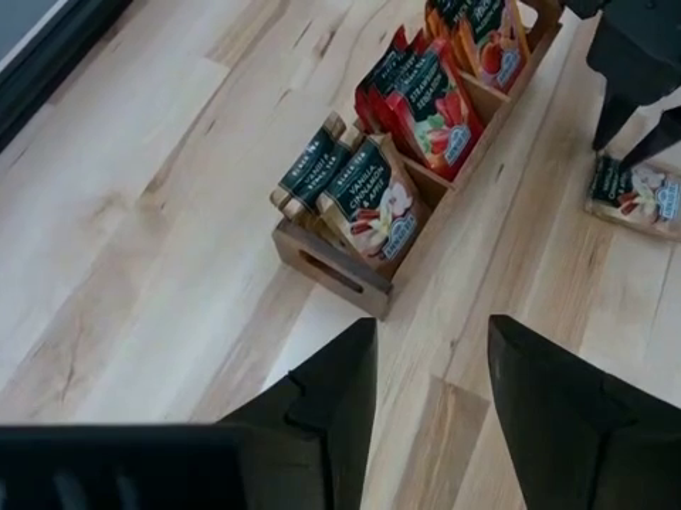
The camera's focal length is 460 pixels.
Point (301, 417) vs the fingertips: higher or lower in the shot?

Lower.

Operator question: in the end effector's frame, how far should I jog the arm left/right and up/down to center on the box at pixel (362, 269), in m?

Left 0.027 m, down 0.030 m.

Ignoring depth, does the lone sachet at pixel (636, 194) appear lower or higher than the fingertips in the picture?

Higher.

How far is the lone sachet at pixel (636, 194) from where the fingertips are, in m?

0.294 m.

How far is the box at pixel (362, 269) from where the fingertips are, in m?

0.131 m.

